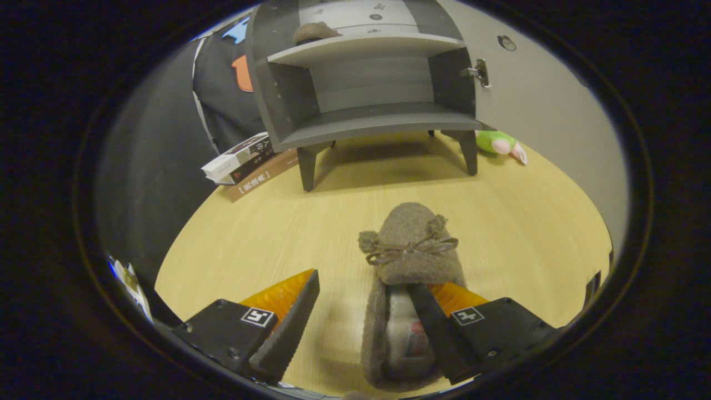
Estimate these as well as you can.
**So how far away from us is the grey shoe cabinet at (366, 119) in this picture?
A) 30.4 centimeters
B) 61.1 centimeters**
A) 30.4 centimeters

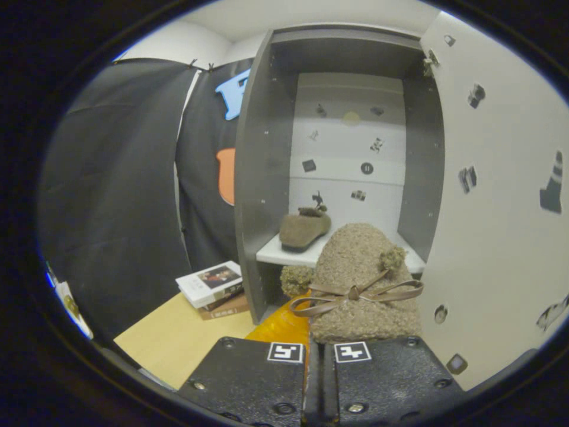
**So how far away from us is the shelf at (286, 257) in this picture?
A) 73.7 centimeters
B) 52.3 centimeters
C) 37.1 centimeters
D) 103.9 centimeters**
C) 37.1 centimeters

